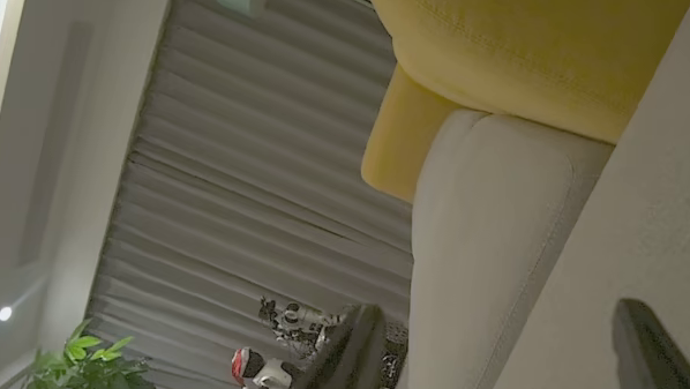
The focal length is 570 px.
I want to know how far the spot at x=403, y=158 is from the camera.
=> roughly 302.7 cm
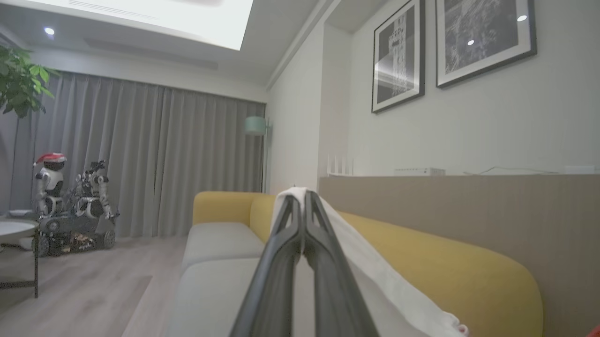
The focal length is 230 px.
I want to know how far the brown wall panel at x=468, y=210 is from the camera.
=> roughly 75.8 cm
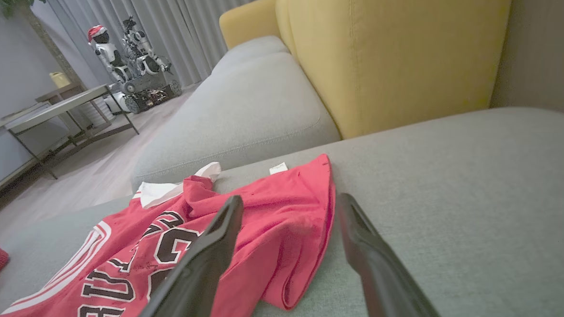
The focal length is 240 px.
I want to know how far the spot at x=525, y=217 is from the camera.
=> roughly 18.5 cm
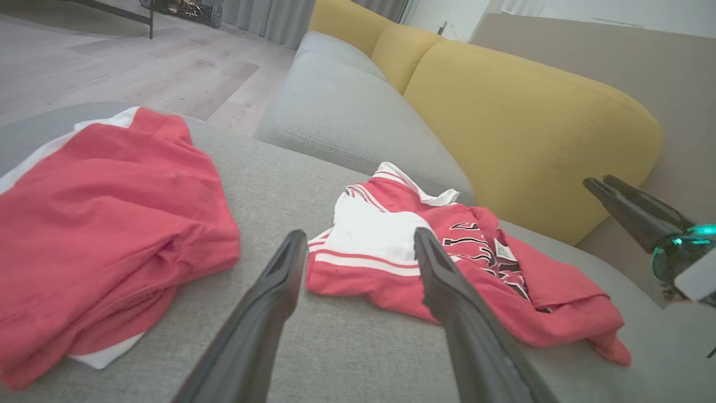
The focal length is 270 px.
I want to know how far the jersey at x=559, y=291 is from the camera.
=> roughly 29.8 cm
